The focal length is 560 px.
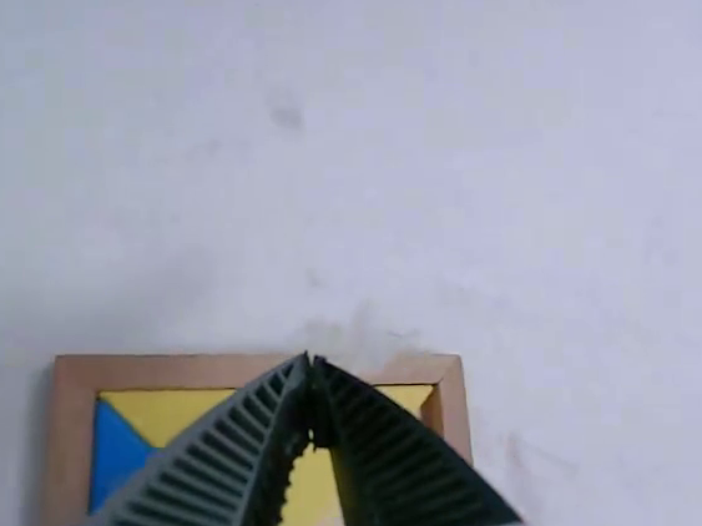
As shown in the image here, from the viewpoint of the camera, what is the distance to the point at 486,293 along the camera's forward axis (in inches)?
8.04

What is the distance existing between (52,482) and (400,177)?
0.142 metres

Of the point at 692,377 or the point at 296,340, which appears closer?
the point at 296,340

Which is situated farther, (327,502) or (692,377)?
(692,377)

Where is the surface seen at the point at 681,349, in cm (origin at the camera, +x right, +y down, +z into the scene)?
(13.3, 3.5, 22.9)

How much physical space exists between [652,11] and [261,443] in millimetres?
291

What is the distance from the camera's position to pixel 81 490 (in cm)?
14.4

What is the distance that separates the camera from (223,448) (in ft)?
0.314

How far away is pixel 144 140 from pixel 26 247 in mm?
47

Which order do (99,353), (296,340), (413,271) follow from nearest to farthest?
(99,353)
(296,340)
(413,271)

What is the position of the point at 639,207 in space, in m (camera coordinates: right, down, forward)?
(0.123, -0.024, 0.243)

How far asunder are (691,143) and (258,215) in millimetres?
210

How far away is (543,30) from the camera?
0.251 m

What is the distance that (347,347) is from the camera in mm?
180

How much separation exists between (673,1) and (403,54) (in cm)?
16.8

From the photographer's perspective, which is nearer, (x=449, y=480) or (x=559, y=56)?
(x=449, y=480)

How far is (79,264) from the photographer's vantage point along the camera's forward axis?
0.158 meters

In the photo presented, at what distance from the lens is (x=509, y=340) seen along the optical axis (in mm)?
202

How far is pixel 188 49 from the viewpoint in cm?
18.9

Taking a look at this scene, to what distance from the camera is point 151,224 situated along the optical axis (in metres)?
0.168

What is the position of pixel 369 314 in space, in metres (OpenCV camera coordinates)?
(0.006, 0.017, 0.186)

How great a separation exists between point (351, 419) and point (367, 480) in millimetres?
15

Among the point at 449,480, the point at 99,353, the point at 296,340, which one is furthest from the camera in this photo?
the point at 296,340
